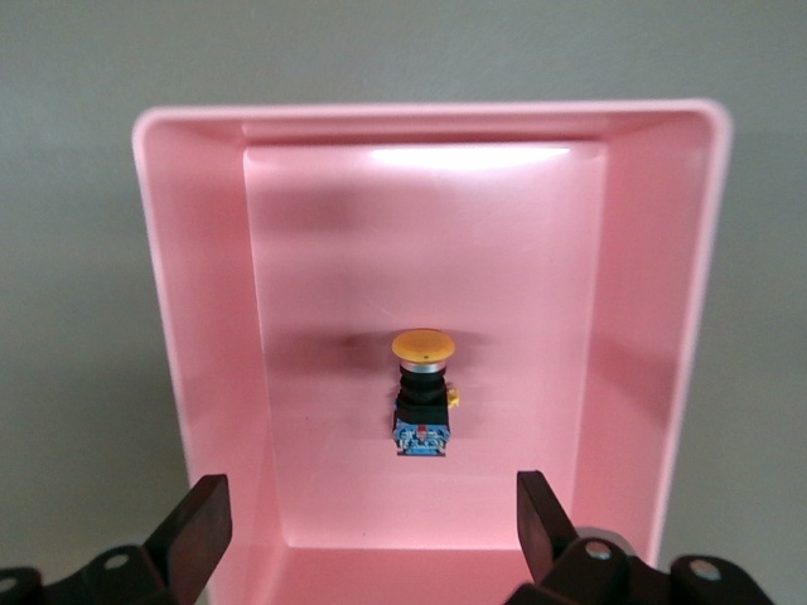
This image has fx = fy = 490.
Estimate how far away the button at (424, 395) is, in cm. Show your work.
Physical size ≈ 8.3 cm
Opposite edges: (424, 329), (424, 455)
Size in pixels = 455 - 329 = 126 px
Depth = focal length * physical size / size in pixels = 490 * 8.3 / 126 = 32.3 cm
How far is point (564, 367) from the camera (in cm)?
33.2
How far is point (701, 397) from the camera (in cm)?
33.5
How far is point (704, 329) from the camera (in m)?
0.321
